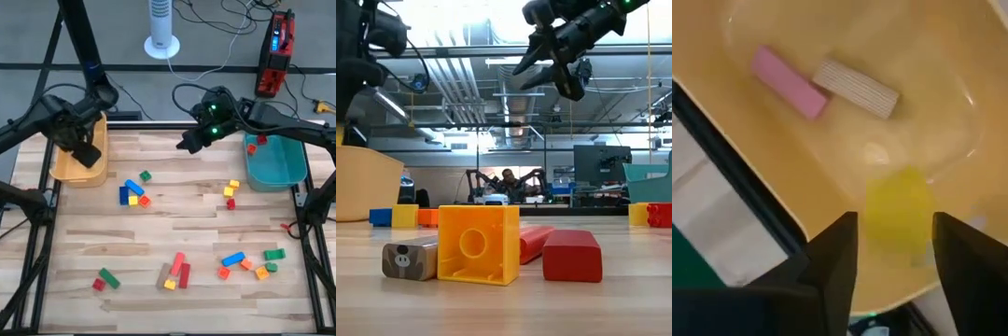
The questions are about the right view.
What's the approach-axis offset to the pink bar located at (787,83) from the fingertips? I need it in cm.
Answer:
18.1 centimetres
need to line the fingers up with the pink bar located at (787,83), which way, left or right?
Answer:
Left
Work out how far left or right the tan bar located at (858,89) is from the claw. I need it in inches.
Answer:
0.8 inches left
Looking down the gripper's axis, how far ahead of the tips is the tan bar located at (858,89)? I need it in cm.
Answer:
16.9 centimetres
